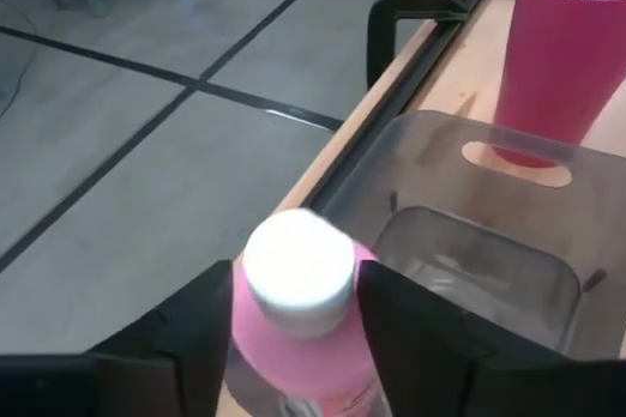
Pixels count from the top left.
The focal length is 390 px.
### If the red cup were pulled directly toward the white cap near (299, 249), would it move to the left or right in the image?
Left.

### After flipping this image so left swaps with right, is the red cup on the left or right?
Left.

### Reading the photo as a north-up map, which of the white cap near (299, 249) or the pink bottle near (296, 322) would you reach first when walking in from its southern edge?
The pink bottle.

